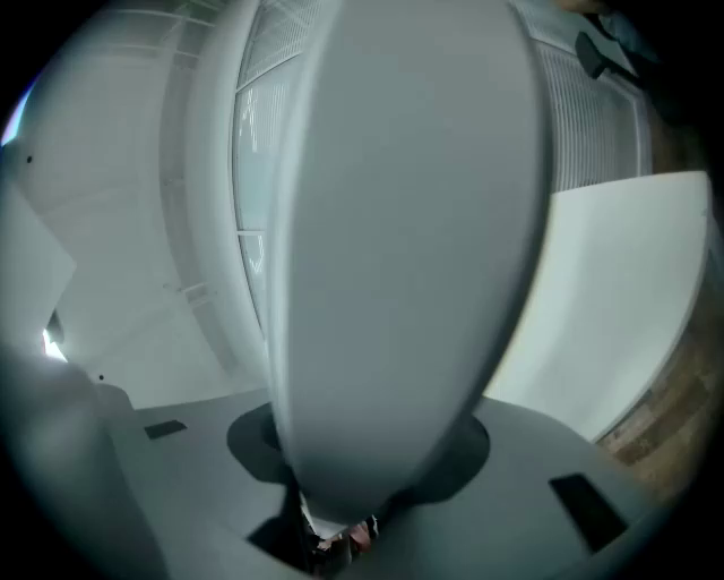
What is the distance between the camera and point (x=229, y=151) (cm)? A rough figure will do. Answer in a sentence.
The distance between the lens and point (x=229, y=151) is 25 cm.

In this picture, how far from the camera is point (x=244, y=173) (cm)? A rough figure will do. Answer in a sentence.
Point (x=244, y=173) appears at a camera distance of 27 cm.

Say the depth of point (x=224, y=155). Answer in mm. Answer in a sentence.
The z-distance from the camera to point (x=224, y=155) is 253 mm.

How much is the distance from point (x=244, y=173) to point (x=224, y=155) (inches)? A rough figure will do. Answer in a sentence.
The segment joining point (x=244, y=173) and point (x=224, y=155) has a length of 3 in.

